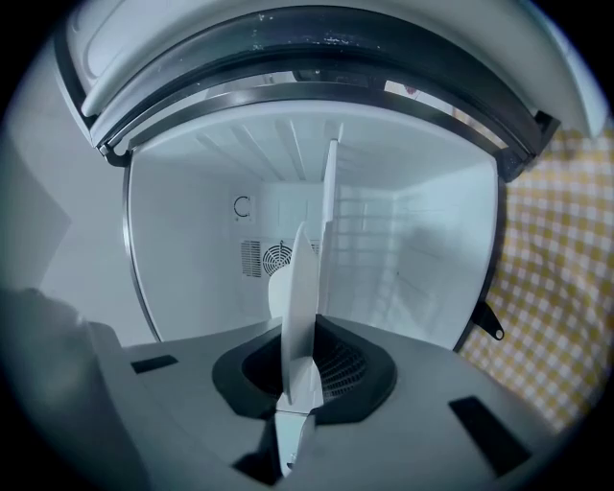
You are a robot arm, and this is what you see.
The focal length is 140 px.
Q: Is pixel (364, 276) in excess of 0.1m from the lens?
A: yes
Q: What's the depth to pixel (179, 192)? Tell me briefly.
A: The range from the camera to pixel (179, 192) is 0.171m.
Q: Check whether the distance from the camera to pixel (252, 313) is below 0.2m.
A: no
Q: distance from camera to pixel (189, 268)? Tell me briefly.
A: From the viewpoint of this photo, pixel (189, 268) is 0.207m away.
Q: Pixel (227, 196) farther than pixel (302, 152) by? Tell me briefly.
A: The difference in camera distance, pixel (227, 196) minus pixel (302, 152), is 0.139m.
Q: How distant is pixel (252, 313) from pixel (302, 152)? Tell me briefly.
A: The actual distance between pixel (302, 152) and pixel (252, 313) is close to 0.374m.
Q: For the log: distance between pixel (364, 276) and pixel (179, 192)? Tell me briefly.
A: The Euclidean distance from pixel (364, 276) to pixel (179, 192) measures 0.380m.
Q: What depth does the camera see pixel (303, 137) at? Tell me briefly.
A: From the viewpoint of this photo, pixel (303, 137) is 0.115m away.
